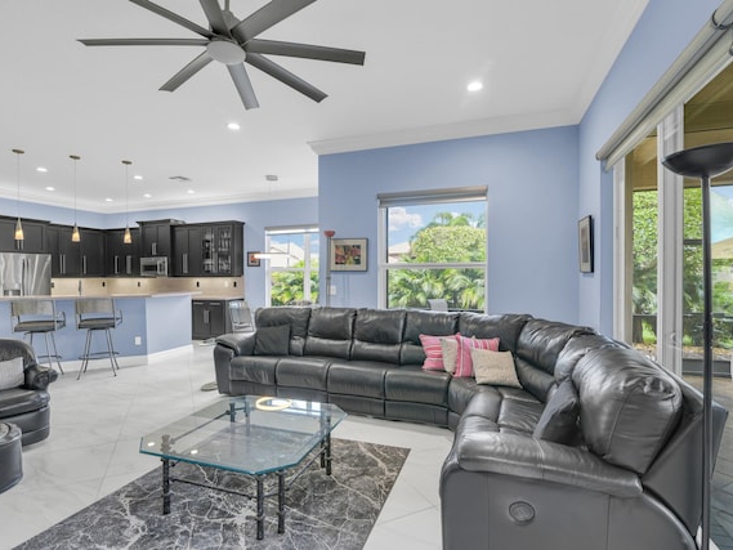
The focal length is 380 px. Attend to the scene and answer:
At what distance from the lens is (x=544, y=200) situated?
4.28m

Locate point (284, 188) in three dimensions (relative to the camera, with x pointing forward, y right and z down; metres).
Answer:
(7.39, -1.60, -1.67)

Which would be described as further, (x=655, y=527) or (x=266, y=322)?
(x=266, y=322)

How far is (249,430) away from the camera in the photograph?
240 centimetres

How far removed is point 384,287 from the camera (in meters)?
5.01

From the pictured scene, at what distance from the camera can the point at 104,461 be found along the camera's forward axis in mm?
2624

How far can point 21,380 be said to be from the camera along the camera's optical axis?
295 centimetres

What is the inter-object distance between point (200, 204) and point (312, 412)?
690cm

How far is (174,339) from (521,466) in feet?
19.6

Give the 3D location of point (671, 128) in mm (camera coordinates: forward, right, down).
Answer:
(2233, 1724, -830)

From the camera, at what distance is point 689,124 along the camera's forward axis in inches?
82.4

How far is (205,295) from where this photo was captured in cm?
805

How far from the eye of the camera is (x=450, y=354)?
3.43 metres

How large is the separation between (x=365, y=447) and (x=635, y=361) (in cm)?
189

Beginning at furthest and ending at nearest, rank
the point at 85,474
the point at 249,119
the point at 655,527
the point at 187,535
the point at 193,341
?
the point at 193,341
the point at 249,119
the point at 85,474
the point at 187,535
the point at 655,527

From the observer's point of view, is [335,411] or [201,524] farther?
[335,411]

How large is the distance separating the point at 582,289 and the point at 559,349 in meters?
1.52

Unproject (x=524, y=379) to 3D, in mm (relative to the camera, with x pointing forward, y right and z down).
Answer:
(3028, 1227, 810)

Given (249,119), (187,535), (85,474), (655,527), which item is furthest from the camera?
(249,119)

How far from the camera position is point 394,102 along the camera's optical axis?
3.85 m

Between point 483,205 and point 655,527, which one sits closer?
point 655,527

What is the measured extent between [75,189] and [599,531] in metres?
8.95

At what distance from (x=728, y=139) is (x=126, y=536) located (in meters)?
3.41
